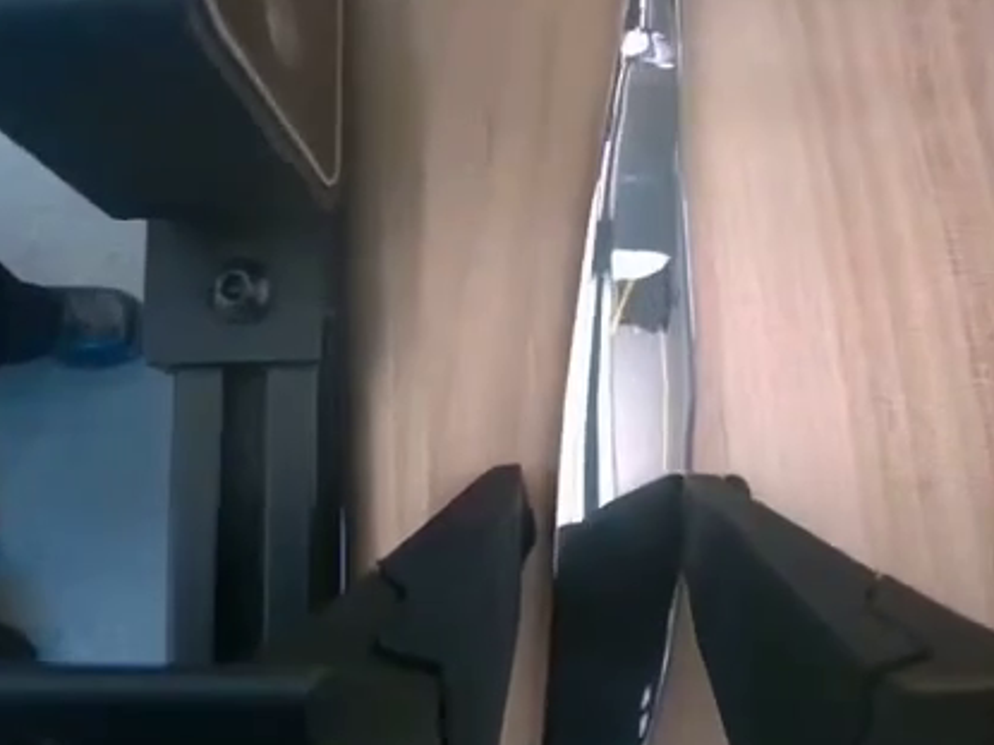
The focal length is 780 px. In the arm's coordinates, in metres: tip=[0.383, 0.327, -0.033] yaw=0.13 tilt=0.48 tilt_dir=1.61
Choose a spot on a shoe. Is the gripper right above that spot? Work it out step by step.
Shoe: pixel (101, 310)
Going straight down, the gripper lands at: (600, 534)
Error right in the image ≈ -0.070 m
Error up in the image ≈ 0.030 m
Image right, in the arm's axes = (cos(yaw), sin(yaw)) = (cos(0.13), sin(0.13)) = (0.992, 0.130)
Image up, in the arm's axes = (-sin(yaw), cos(yaw)) = (-0.130, 0.992)
Move = error right × image right + error up × image up = -0.070 × (0.992, 0.130) + 0.030 × (-0.130, 0.992) = (-0.073, 0.021) m
Target = tip + move = (0.383, 0.327) + (-0.073, 0.021) = (0.310, 0.348) m
Length of the move = √((-0.073)² + 0.021²) = 0.076 m
Lined up (within 0.02 m)? 0.076 ≥ 0.02, so no
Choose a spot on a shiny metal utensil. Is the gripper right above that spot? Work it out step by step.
Shiny metal utensil: pixel (628, 418)
Going straight down, the gripper lands at: (600, 534)
Error right in the image ≈ 0.002 m
Error up in the image ≈ 0.016 m
Image right, in the arm's axes = (cos(yaw), sin(yaw)) = (cos(0.13), sin(0.13)) = (0.992, 0.130)
Image up, in the arm's axes = (-sin(yaw), cos(yaw)) = (-0.130, 0.992)
Move = error right × image right + error up × image up = 0.002 × (0.992, 0.130) + 0.016 × (-0.130, 0.992) = (0.000, 0.016) m
Target = tip + move = (0.383, 0.327) + (0.000, 0.016) = (0.383, 0.343) m
Length of the move = √(0.000² + 0.016²) = 0.016 m
Lined up (within 0.02 m)? 0.016 < 0.02, so yes
